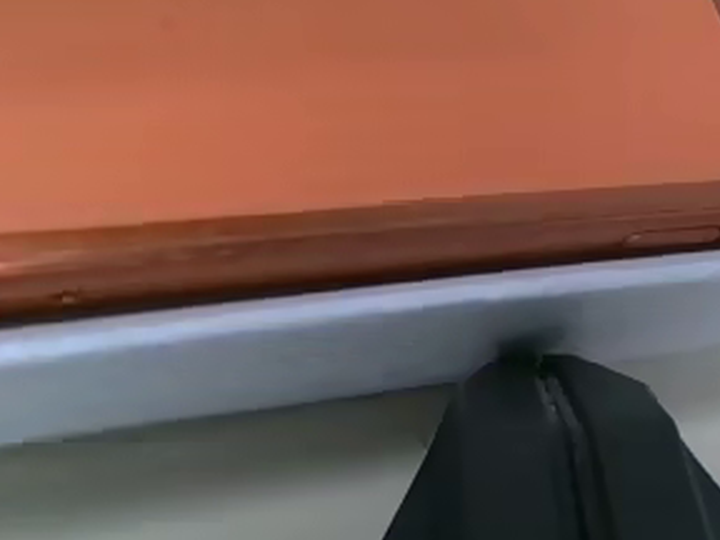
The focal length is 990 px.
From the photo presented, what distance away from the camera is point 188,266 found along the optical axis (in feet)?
0.257

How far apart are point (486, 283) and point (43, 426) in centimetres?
3.9

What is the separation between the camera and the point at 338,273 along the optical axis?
8.2 centimetres

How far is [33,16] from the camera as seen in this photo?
0.088 metres

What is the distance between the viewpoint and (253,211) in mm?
81

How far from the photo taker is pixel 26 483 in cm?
8.8

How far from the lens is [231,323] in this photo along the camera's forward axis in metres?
0.077

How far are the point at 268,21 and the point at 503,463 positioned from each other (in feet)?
0.154

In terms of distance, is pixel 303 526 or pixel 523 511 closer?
pixel 523 511

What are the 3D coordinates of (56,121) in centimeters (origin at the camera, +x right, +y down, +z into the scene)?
(-2.4, -1.2, 8.2)

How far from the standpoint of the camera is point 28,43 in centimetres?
8.6

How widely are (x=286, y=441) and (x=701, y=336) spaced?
46 mm

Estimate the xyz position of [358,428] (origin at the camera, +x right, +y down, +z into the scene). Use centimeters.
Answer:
(0.0, 1.5, 9.2)

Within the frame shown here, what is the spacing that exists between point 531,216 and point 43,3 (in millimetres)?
46

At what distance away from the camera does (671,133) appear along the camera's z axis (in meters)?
0.094

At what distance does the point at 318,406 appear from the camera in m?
0.092

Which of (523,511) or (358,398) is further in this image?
(358,398)

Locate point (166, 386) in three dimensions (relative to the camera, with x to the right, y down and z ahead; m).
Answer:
(-0.016, 0.010, 0.083)

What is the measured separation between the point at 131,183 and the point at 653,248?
0.047 metres
